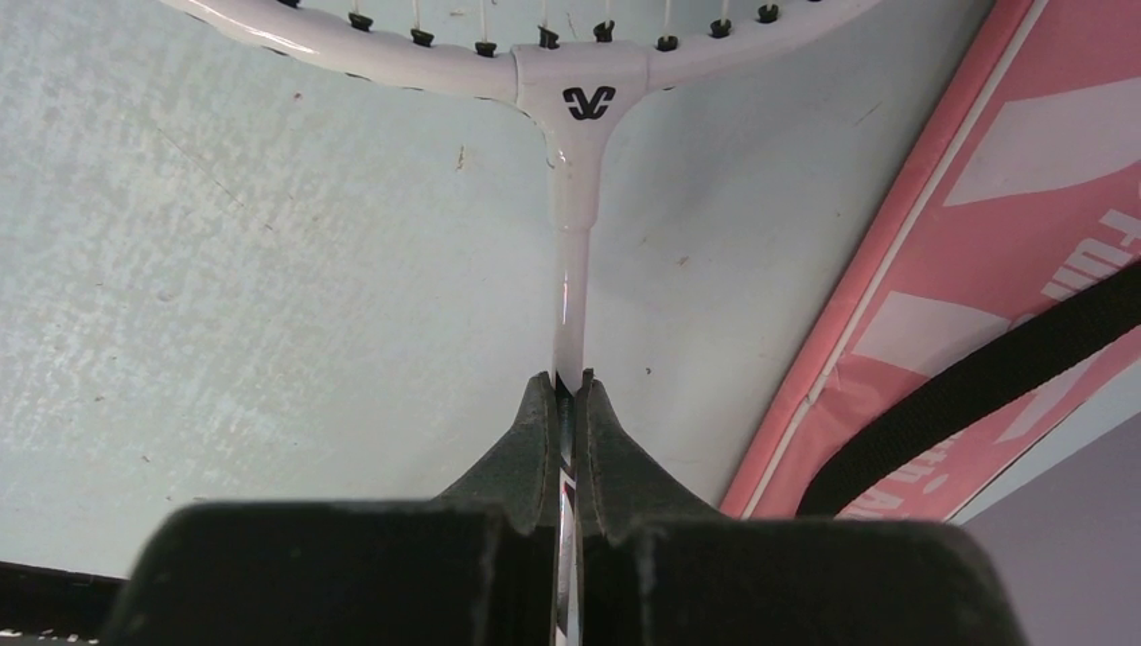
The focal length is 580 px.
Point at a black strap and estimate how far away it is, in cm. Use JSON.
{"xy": [1087, 322], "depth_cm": 17.7}
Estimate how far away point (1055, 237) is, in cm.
17.2
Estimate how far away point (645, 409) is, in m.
0.223
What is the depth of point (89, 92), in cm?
12.1
